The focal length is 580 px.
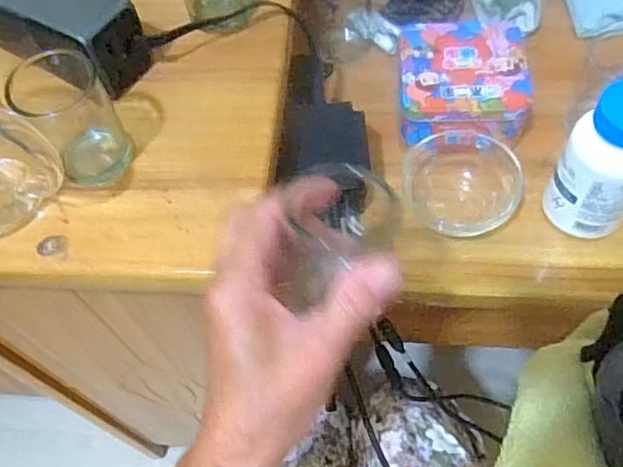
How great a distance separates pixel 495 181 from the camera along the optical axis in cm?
45.7

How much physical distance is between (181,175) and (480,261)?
0.775 feet

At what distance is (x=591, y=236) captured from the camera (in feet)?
1.434

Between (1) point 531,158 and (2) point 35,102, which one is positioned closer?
(2) point 35,102

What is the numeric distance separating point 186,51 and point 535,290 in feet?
1.045

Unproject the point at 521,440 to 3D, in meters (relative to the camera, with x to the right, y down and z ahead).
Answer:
(0.097, 0.096, 0.260)

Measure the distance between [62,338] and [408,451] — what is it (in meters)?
0.383

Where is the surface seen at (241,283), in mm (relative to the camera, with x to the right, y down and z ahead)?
(-32, 23, 263)

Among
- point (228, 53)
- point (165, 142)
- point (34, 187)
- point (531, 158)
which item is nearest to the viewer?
point (34, 187)

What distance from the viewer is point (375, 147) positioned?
1.668 ft

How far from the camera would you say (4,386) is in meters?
1.113

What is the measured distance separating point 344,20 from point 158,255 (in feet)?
1.118

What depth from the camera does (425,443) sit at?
535 mm

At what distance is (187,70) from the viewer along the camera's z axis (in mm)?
437

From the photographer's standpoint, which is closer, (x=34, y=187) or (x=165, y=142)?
(x=34, y=187)

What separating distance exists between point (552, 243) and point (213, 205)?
0.260 meters

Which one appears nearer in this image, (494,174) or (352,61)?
(494,174)

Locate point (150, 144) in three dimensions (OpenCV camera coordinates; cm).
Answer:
(-10.9, -5.9, 39.8)

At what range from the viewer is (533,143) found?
0.503 meters

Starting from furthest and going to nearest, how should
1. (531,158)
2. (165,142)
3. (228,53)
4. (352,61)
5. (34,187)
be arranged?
(352,61)
(531,158)
(228,53)
(165,142)
(34,187)

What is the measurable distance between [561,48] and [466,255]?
23.3 centimetres

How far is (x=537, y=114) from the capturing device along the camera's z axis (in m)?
0.518

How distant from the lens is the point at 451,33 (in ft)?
1.648
